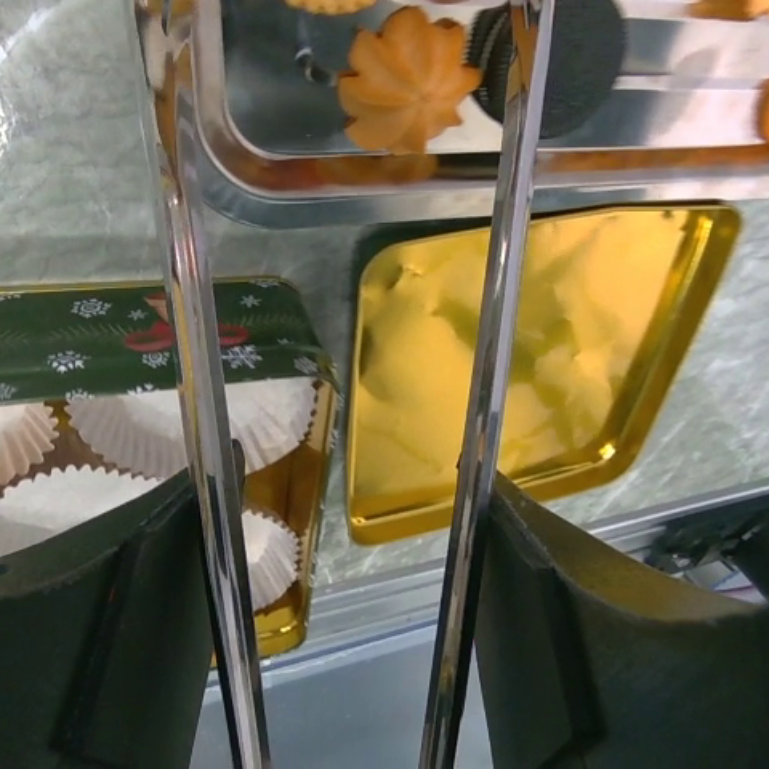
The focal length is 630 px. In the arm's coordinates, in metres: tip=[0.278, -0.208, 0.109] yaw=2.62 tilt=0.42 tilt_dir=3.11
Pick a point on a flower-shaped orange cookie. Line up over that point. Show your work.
Flower-shaped orange cookie: pixel (406, 84)
Spot straight below the gripper: (286, 333)
Gap right in the image ≈ 0.047 m
Gap up in the image ≈ 0.061 m
Image right, in the arm's axes = (cos(yaw), sin(yaw)) = (cos(2.62), sin(2.62)) = (-0.867, 0.498)
Image up, in the arm's axes = (-sin(yaw), cos(yaw)) = (-0.498, -0.867)
Move = gap right · image right + gap up · image up = 0.047 · (-0.867, 0.498) + 0.061 · (-0.498, -0.867) = (-0.071, -0.029) m
Target = tip + move = (0.278, -0.208) + (-0.071, -0.029) = (0.207, -0.237) m
Length of the move = √((-0.071)² + (-0.029)²) = 0.077 m
Lined up to begin with (within 0.02 m)? 0.077 ≥ 0.02, so no
